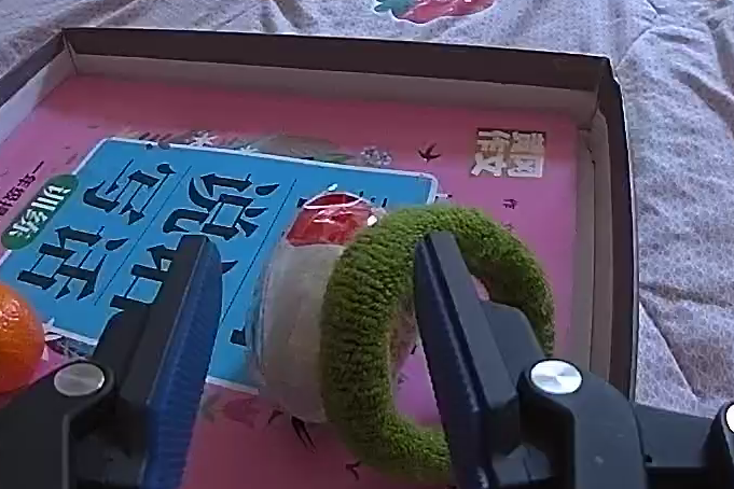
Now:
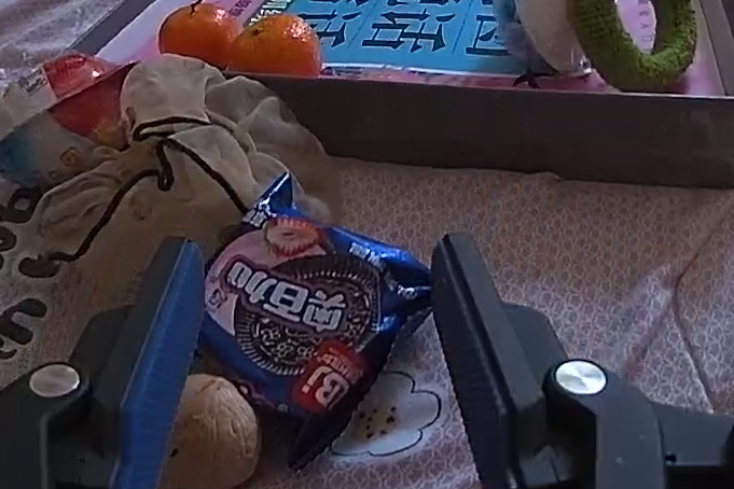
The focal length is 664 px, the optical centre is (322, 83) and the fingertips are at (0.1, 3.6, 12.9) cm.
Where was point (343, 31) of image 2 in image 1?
[97, 272]
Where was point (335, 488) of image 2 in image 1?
out of view
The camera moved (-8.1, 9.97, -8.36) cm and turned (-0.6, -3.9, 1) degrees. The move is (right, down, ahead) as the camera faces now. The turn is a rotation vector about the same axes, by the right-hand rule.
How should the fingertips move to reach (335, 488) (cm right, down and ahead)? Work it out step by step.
Same point in image 1: out of view, so can't triangulate
Estimated depth ≈ 14.8 cm
Right of the camera ≈ 0.3 cm
Down from the camera ≈ 10.5 cm
From the fingertips = (right, down, depth) - fingertips = (0.3, 10.5, 14.8) - (0.1, 3.6, 12.9) = (0.2, 6.9, 1.9) cm
Between the fingers? no
